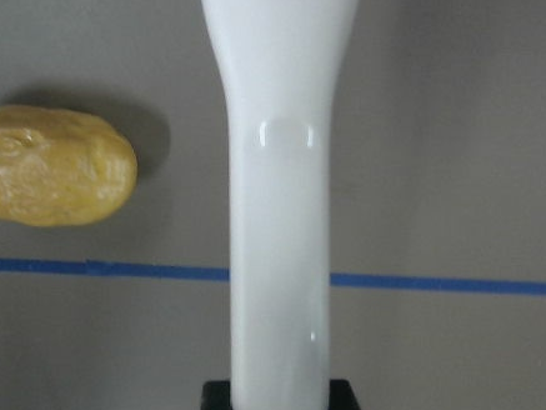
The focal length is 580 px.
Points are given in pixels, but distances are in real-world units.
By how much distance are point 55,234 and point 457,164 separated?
243 mm

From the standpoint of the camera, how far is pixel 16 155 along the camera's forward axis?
0.280 metres

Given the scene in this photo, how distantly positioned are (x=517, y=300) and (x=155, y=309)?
0.235 metres

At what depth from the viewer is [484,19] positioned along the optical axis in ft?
0.975

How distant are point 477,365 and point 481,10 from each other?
24.1 centimetres

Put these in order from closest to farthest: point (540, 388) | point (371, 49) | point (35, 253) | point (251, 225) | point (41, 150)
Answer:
point (251, 225) → point (41, 150) → point (371, 49) → point (35, 253) → point (540, 388)

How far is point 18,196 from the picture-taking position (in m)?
0.288

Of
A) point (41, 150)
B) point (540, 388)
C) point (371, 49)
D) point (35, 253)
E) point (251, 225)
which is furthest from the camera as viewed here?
point (540, 388)

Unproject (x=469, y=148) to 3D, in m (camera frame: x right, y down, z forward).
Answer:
(0.110, -0.032, 0.333)

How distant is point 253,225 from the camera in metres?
0.128

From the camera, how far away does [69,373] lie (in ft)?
1.324

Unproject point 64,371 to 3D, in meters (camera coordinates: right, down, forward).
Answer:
(-0.148, 0.119, 0.404)

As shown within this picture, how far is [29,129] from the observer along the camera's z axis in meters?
0.279

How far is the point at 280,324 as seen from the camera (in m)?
0.130

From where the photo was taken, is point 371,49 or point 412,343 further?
point 412,343

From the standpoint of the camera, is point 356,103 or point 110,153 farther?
point 356,103

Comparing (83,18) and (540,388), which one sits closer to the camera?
(83,18)

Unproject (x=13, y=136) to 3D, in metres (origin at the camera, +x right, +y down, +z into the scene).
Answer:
(-0.128, -0.034, 0.278)

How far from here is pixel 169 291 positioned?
372 mm

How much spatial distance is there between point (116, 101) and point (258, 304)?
21.3 cm

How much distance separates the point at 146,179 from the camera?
1.093ft

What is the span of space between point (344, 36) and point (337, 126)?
197 millimetres

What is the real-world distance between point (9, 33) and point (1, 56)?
14 millimetres
